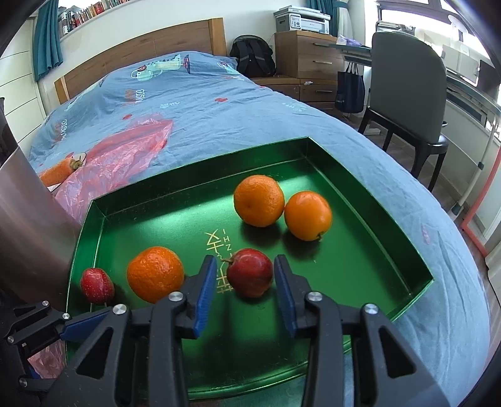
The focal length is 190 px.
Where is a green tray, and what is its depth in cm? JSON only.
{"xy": [181, 209], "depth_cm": 20.5}
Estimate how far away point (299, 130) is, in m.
0.31
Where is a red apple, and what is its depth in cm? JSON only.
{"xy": [249, 271], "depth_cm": 12.0}
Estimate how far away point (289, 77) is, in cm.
123.5
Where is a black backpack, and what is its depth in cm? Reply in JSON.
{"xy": [253, 54], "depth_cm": 112.8}
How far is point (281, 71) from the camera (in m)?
1.34
